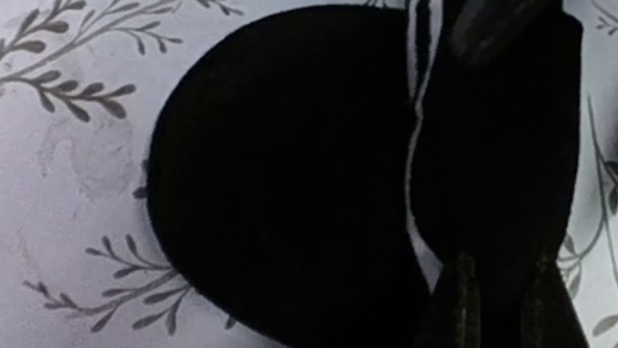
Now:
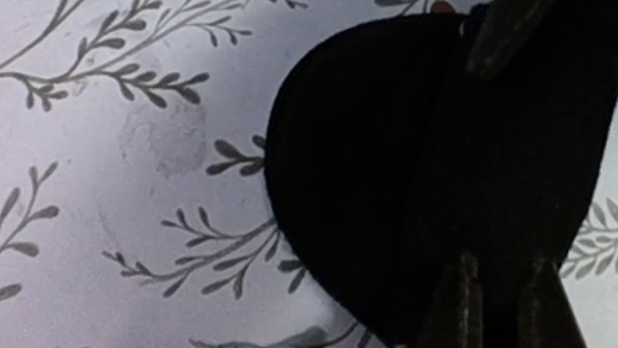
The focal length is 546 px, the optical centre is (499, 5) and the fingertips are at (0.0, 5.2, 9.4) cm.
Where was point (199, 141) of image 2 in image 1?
[125, 161]
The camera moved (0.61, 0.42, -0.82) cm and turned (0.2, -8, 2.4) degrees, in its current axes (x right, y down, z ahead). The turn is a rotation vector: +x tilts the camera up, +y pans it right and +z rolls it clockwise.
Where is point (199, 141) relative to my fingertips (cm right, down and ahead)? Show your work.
Match in image 1: (125, 161)
Lens distortion: too large to triangulate
Depth: about 10.8 cm
Right of the camera: about -6.8 cm
Down from the camera: about 3.1 cm
From the fingertips = (right, down, depth) - fingertips = (-6.8, 3.1, 10.8) - (0.0, 5.2, 9.4) = (-6.8, -2.1, 1.4) cm
Between the fingers? no
